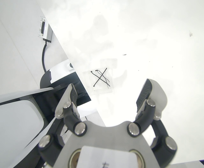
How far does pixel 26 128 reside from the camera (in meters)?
0.243

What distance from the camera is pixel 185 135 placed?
0.278m

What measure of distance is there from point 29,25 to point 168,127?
179.1 centimetres

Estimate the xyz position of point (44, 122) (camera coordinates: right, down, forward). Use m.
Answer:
(-0.461, 0.320, 0.515)

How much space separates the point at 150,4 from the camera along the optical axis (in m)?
0.224

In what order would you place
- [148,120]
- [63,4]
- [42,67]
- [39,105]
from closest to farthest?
1. [148,120]
2. [63,4]
3. [39,105]
4. [42,67]

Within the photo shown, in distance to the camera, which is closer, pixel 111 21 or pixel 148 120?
pixel 148 120

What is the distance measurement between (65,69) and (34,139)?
1.628ft

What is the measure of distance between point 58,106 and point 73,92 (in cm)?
2.6

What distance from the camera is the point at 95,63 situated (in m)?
0.283

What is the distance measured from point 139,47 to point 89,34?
0.624 ft

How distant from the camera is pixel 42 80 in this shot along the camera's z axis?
0.712 m

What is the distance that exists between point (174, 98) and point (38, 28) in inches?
62.69

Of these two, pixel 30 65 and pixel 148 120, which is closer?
pixel 148 120

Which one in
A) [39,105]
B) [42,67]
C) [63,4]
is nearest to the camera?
[63,4]

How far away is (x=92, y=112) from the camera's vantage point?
71.7 centimetres

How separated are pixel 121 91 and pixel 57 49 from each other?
1134 millimetres

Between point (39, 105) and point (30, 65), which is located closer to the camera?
point (39, 105)

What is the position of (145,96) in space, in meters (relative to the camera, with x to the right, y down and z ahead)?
(0.046, 0.022, 0.088)

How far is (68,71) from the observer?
63.5cm

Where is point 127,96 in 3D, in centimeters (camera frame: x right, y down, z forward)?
(7.8, 7.2, 28.8)

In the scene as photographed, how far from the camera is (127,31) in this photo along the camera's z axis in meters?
0.247

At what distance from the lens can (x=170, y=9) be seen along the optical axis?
21.7 centimetres
